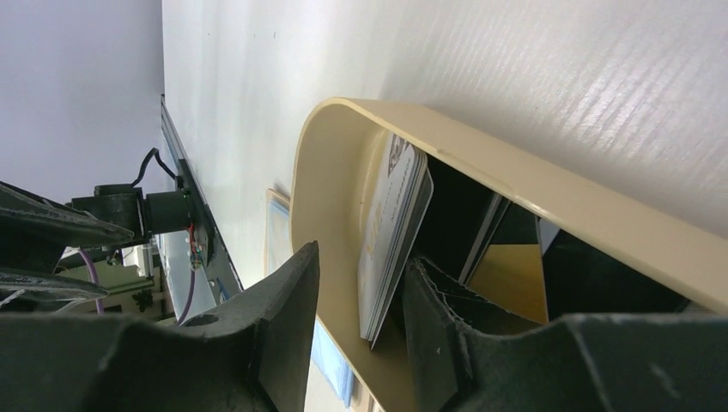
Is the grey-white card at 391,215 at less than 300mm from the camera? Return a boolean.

True

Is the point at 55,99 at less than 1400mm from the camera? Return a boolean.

True

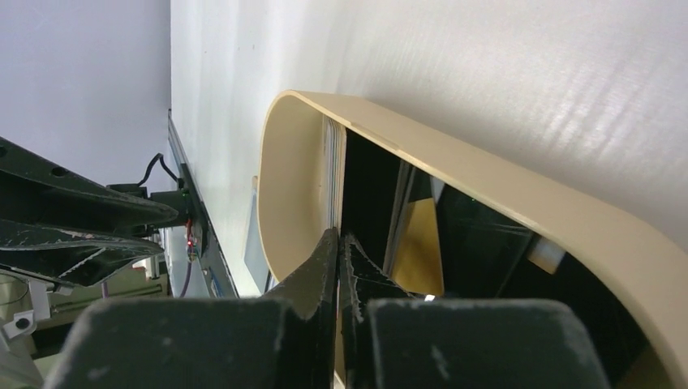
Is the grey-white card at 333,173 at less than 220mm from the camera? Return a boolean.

True

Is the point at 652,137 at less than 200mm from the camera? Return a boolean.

True

